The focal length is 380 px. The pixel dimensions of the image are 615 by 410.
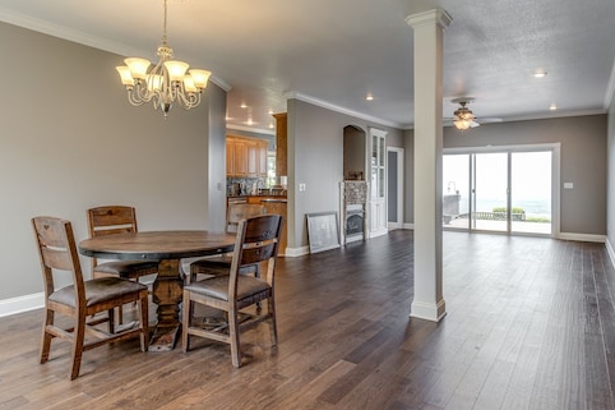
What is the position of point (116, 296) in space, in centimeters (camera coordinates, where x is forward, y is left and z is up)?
(248, 119, -57)

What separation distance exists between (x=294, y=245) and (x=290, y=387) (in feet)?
13.1

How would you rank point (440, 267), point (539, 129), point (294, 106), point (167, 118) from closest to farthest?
point (440, 267) → point (167, 118) → point (294, 106) → point (539, 129)

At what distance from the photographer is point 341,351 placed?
8.76ft

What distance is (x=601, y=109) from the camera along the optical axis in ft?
23.0

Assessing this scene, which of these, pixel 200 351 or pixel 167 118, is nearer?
pixel 200 351

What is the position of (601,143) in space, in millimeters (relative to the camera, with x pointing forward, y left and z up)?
(7178, -5767, 1203)

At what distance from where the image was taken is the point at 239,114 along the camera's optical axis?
807 centimetres

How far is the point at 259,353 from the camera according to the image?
2665 millimetres

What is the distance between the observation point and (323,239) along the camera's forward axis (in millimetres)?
6674

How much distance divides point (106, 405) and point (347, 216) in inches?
224

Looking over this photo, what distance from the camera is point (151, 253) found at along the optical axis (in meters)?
2.39

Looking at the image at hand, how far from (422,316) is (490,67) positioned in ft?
10.6

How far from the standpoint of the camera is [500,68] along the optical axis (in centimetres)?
462

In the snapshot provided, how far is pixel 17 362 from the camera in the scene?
101 inches

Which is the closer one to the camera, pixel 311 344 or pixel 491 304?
pixel 311 344

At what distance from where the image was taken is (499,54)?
411cm

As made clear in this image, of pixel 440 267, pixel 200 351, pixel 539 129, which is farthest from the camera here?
pixel 539 129

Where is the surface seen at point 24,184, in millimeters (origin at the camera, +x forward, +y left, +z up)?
(3483, 2500, 188)

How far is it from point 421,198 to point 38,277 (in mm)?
3526

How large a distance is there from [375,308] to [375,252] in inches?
115

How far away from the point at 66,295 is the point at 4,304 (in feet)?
5.10

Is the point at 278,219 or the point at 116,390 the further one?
the point at 278,219
